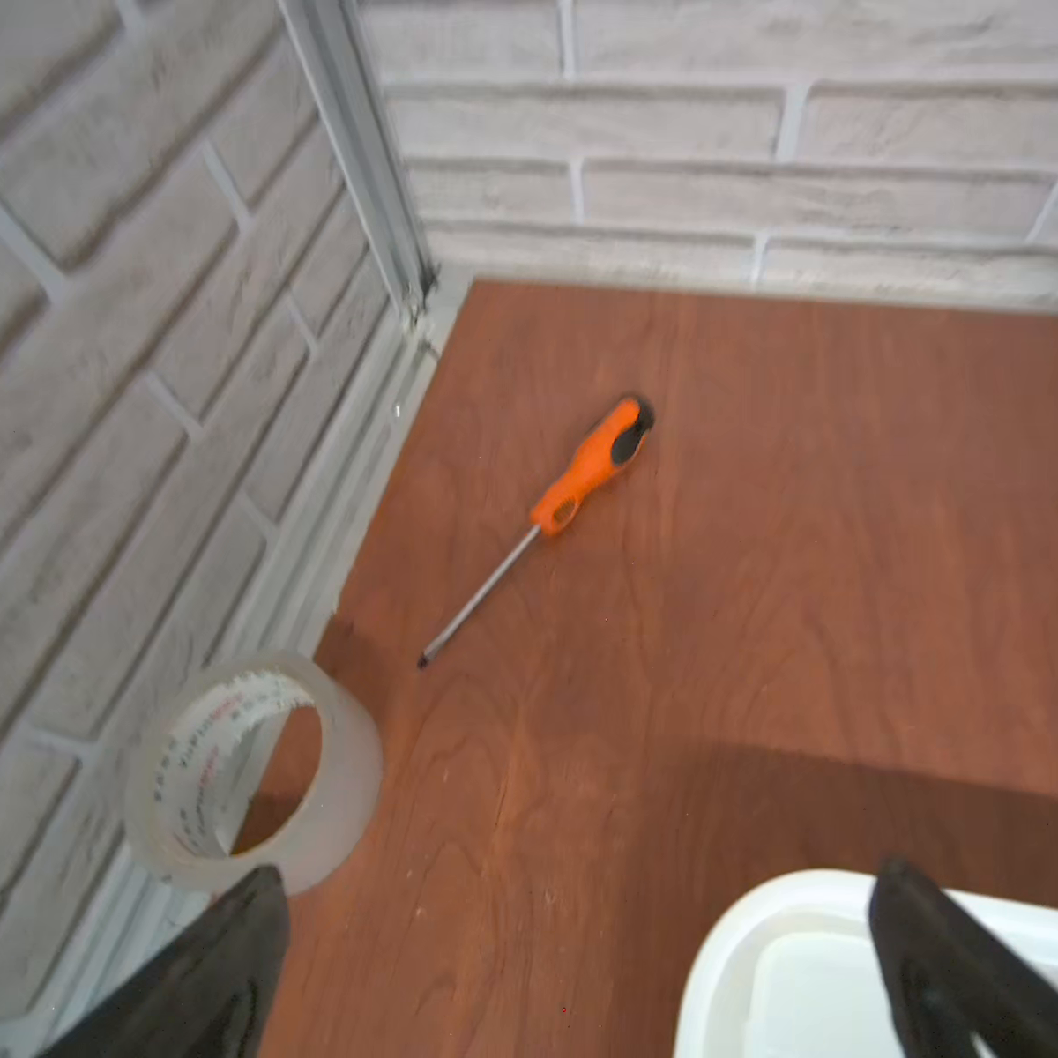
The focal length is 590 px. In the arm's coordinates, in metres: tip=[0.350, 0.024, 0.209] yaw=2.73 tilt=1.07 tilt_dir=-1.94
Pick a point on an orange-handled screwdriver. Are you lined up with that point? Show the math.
Orange-handled screwdriver: at (591, 472)
Spot straight below the gripper: (618, 941)
Error right in the picture ≈ -0.009 m
Error up in the picture ≈ 0.225 m
Picture right, in the arm's axes = (cos(yaw), sin(yaw)) = (cos(2.73), sin(2.73)) = (-0.916, 0.400)
Picture up, in the arm's axes = (-sin(yaw), cos(yaw)) = (-0.400, -0.916)
Move = error right * picture right + error up * picture up = -0.009 * (-0.916, 0.400) + 0.225 * (-0.400, -0.916) = (-0.082, -0.210) m
Goal = tip + move = (0.350, 0.024) + (-0.082, -0.210) = (0.268, -0.186) m
Distance to move = sqrt((-0.082)^2 + (-0.210)^2) = 0.225 m
Lined up (within 0.02 m)? 0.225 >= 0.02, so no
